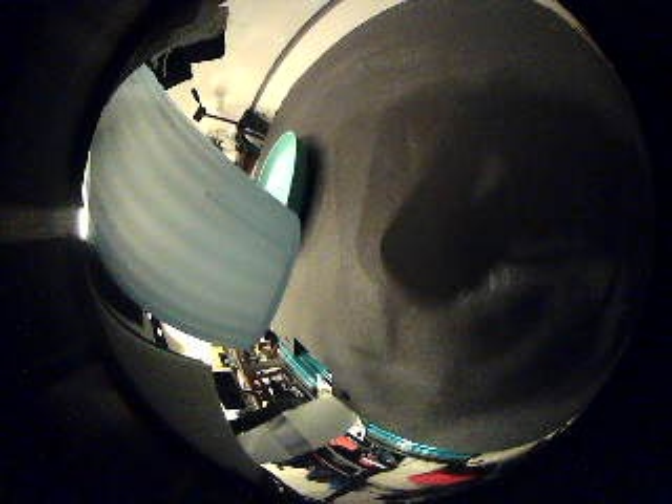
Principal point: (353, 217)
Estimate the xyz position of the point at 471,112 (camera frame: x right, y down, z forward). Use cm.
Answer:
(8.4, -8.0, 9.9)

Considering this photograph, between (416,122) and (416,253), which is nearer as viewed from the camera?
(416,253)

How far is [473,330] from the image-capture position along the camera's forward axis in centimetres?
7.3

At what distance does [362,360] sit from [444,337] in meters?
0.08

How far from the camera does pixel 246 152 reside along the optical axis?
3.980 feet

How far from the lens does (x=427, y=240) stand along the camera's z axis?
108mm

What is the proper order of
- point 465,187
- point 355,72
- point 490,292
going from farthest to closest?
point 355,72
point 465,187
point 490,292

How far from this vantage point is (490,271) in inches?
3.03

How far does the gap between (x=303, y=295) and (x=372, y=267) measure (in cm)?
12.5

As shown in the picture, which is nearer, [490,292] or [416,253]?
[490,292]

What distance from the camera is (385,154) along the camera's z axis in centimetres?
14.8

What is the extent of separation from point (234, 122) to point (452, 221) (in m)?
1.31

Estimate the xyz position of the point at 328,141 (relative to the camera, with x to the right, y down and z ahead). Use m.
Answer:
(-0.053, -0.107, 0.225)

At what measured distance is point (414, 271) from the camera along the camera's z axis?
0.356 ft

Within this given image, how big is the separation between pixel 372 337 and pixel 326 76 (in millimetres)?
523

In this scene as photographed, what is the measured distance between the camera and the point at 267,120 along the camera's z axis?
97.7 cm

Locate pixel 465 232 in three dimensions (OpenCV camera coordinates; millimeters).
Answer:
(63, 11, 92)

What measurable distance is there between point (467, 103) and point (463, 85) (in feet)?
0.09

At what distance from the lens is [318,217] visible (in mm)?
201

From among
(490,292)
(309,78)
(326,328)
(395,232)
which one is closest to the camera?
(490,292)

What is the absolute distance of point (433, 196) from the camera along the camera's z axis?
11.1 cm

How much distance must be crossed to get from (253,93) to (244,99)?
0.10 m

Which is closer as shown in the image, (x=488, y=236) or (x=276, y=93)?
(x=488, y=236)
